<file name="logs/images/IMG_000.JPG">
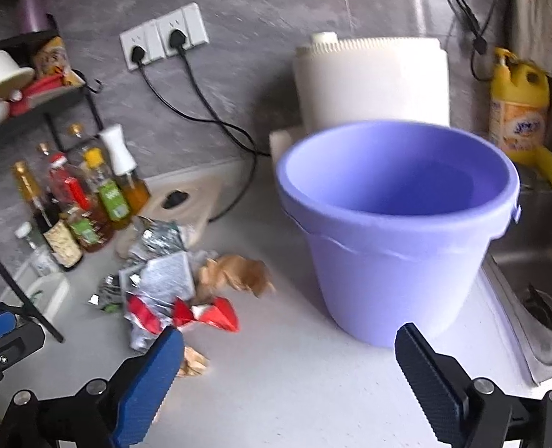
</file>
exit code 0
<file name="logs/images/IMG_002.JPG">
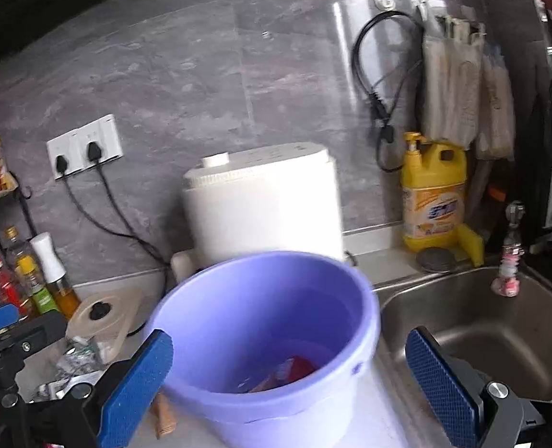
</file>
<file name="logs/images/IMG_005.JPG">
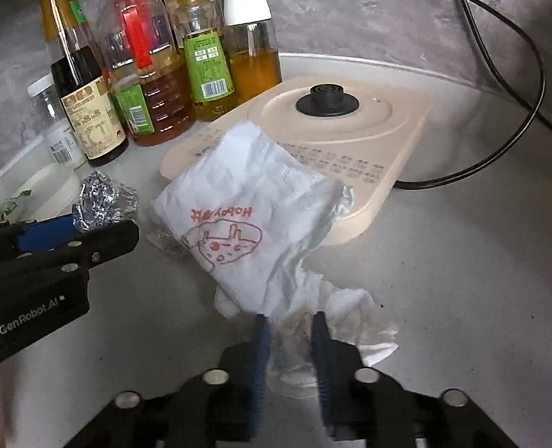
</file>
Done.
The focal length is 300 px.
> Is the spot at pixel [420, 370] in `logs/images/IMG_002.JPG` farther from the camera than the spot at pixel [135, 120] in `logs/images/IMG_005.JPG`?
no
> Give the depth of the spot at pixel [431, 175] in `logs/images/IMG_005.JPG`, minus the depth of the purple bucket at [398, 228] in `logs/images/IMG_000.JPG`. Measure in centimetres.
6.0 centimetres
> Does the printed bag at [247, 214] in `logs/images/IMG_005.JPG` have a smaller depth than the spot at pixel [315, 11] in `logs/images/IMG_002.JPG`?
yes
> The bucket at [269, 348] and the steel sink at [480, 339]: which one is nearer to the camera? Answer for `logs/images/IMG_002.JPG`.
the bucket
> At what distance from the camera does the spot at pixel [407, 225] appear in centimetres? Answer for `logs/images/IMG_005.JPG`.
roughly 17.3 centimetres
